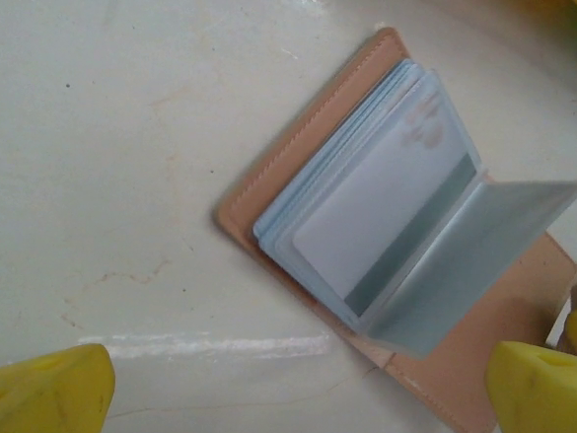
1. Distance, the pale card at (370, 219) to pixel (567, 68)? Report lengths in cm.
15.7 centimetres
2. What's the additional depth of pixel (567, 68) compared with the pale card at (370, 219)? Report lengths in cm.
5.6 centimetres
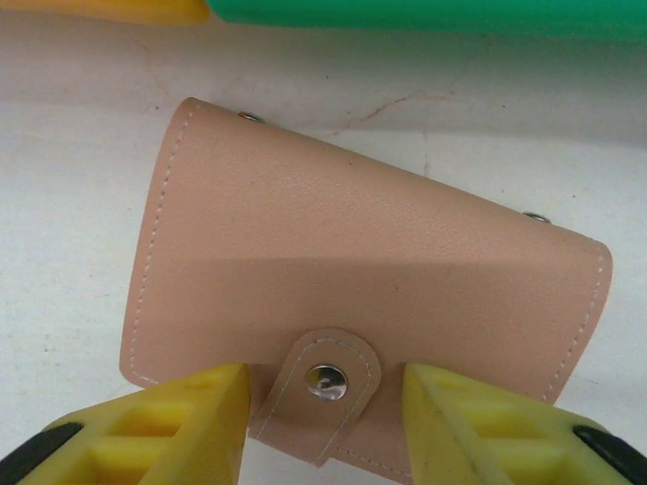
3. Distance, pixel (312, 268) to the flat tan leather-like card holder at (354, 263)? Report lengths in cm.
0.9 centimetres
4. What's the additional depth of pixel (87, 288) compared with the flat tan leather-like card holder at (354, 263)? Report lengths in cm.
3.2 centimetres
